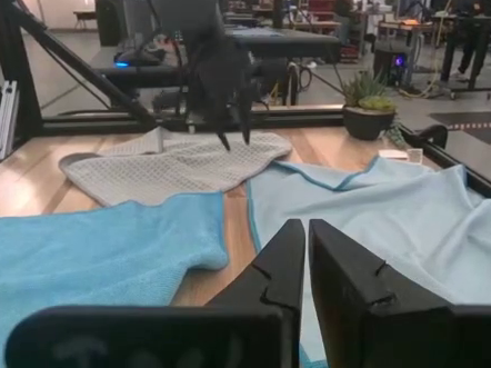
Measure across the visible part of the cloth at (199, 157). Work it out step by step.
True span ≈ 34.5 cm
Edge pixels: (73, 182), (286, 141)
Span in pixels = sqrt((286 - 73)^2 + (182 - 141)^2) = 217 px
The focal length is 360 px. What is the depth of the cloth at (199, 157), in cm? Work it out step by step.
Depth = focal length * true span / span in pixels = 360 * 34.5 / 217 = 57.2 cm
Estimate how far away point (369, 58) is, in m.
4.16
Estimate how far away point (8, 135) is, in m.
0.62
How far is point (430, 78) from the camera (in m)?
4.81
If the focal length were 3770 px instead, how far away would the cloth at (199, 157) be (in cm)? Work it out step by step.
Depth = focal length * true span / span in pixels = 3770 * 34.5 / 217 = 599.4 cm
